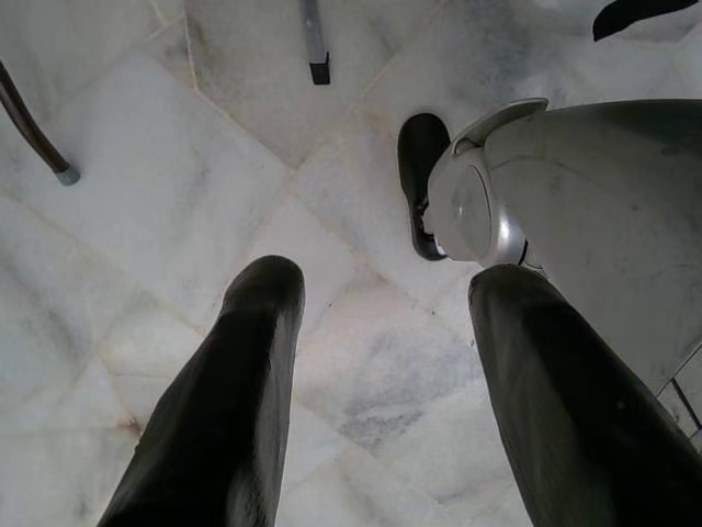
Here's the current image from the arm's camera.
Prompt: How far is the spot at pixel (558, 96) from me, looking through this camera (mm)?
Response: about 573 millimetres

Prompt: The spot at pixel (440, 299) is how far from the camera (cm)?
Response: about 64.2 centimetres

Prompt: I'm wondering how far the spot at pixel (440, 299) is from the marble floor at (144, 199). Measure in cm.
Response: about 44.2 centimetres

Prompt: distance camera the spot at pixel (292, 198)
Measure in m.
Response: about 0.619 metres

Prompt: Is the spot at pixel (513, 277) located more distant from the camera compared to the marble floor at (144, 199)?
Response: no

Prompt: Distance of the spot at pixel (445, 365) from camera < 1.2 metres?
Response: yes

